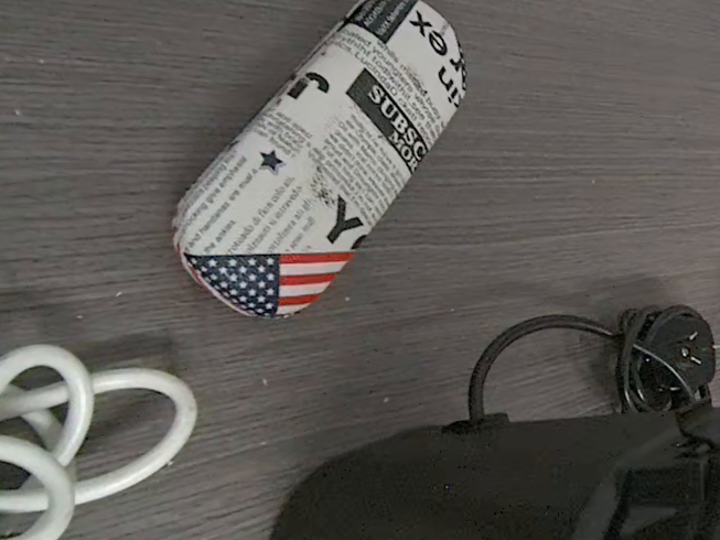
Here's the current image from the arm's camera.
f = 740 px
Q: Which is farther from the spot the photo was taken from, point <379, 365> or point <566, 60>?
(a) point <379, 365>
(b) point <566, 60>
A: (b)
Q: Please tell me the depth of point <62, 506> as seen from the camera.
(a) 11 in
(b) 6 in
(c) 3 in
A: (a)
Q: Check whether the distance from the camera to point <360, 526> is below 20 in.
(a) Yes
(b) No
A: (a)
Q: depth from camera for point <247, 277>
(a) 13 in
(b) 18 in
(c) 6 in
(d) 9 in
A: (a)
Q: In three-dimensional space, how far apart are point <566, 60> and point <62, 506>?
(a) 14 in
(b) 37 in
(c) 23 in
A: (a)
